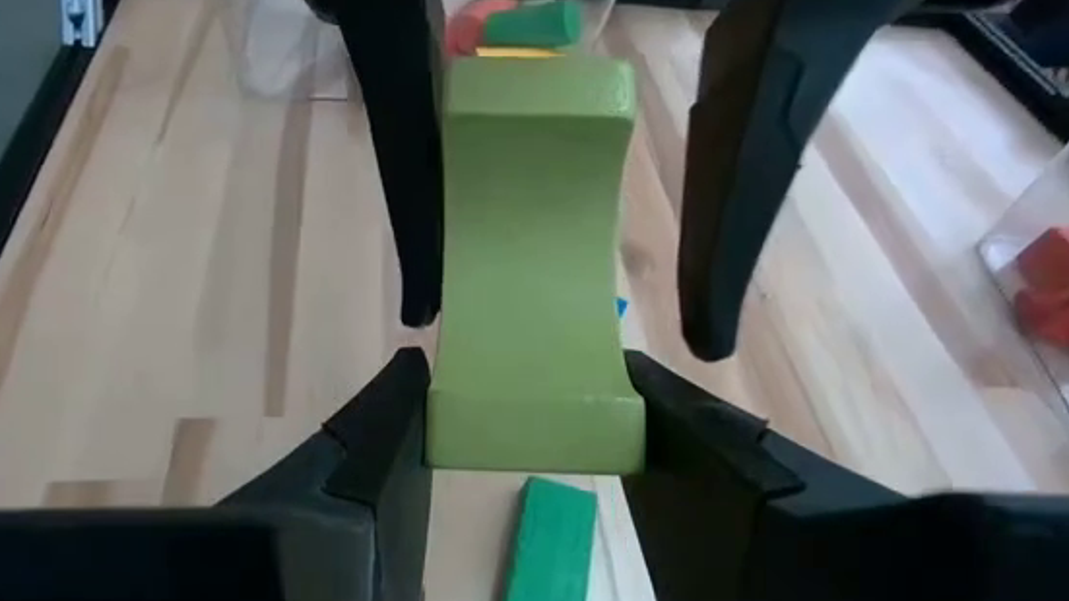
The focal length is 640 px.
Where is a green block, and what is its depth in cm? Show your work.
Pixel: (536, 410)
Endpoints: (535, 61), (535, 470)
Size in the image = 470 - 61 = 409 px
Physical size ~ 5.9 cm
Depth = focal length * physical size / size in the image = 640 * 5.9 / 409 = 9.2 cm
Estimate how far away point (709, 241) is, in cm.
10.6
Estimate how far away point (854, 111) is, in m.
0.489
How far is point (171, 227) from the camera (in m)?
0.329
